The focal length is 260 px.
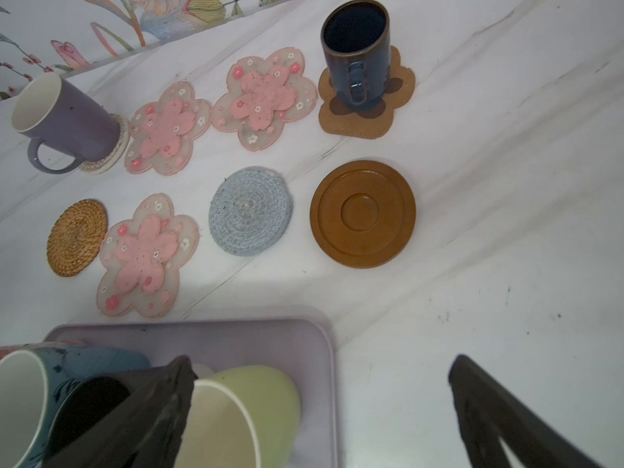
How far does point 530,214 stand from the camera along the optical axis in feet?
0.77

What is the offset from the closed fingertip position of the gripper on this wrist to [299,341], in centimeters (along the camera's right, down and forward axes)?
(-1.4, 5.2, 16.7)

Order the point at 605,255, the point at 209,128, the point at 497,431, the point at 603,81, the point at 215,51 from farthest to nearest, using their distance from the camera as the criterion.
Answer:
the point at 215,51 → the point at 209,128 → the point at 603,81 → the point at 605,255 → the point at 497,431

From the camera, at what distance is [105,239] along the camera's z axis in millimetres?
376

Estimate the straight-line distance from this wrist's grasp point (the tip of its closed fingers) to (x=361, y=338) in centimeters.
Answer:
16.8

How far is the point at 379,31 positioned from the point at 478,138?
0.464 feet

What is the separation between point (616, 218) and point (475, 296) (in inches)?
5.12

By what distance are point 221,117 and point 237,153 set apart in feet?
0.22

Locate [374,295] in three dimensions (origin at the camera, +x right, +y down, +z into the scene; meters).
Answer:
(0.061, 0.055, 0.257)

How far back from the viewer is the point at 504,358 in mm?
216

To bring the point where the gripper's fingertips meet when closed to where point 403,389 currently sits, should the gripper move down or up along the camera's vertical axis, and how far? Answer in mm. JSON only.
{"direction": "down", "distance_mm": 80}

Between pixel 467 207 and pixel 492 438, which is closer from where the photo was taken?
pixel 492 438

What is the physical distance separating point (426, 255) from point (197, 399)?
0.23 m

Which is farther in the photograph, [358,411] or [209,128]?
[209,128]

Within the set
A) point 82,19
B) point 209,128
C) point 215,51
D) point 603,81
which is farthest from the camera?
point 82,19

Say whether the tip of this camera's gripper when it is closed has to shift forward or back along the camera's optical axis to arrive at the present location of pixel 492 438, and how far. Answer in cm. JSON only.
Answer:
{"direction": "back", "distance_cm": 1.8}

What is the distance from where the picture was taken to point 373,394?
23.8 centimetres

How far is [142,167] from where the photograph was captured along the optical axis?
0.39m

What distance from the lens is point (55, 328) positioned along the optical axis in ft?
1.14

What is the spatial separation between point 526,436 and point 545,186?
0.833ft

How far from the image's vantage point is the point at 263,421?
6.70 inches

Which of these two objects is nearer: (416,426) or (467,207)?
(416,426)

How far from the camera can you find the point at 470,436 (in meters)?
0.09

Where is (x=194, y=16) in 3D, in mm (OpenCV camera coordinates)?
(-211, -365, 457)

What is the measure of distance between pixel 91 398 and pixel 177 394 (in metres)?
0.19

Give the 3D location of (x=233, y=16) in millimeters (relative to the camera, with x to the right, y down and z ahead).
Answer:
(-138, -361, 450)

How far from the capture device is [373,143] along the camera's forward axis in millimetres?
294
